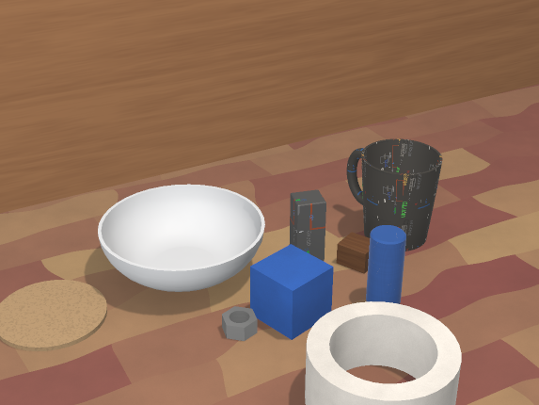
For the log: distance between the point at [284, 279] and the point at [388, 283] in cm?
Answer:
9.1 centimetres.
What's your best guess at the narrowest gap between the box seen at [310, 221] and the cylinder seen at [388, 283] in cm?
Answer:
4.6 centimetres.
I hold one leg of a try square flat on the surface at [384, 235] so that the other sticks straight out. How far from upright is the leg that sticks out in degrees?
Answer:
1 degree.
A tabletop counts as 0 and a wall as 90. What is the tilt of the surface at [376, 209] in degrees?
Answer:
85 degrees.
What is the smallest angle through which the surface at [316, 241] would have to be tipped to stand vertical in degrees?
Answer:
0 degrees.
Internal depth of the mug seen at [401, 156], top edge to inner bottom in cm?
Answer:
7.7 centimetres.
